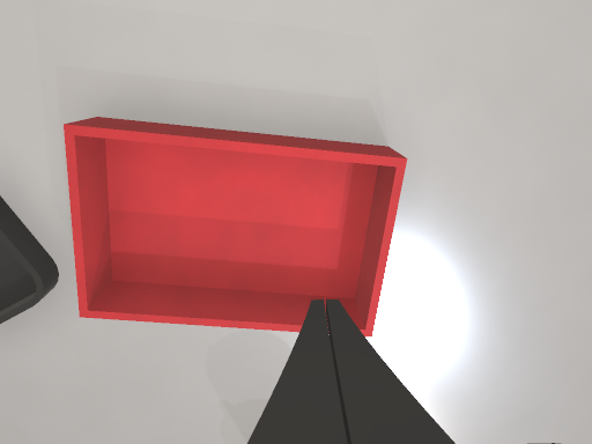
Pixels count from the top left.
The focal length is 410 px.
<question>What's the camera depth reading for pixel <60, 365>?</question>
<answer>It's about 36.9 cm away.</answer>
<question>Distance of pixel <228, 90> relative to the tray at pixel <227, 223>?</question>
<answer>10.1 cm or so.</answer>
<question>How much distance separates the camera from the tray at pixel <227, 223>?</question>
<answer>32.6 cm.</answer>
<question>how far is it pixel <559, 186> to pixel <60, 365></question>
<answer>approx 45.6 cm</answer>
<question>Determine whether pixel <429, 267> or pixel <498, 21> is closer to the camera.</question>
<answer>It's pixel <498, 21>.</answer>
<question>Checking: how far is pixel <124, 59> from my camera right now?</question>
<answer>It's about 28.5 cm away.</answer>
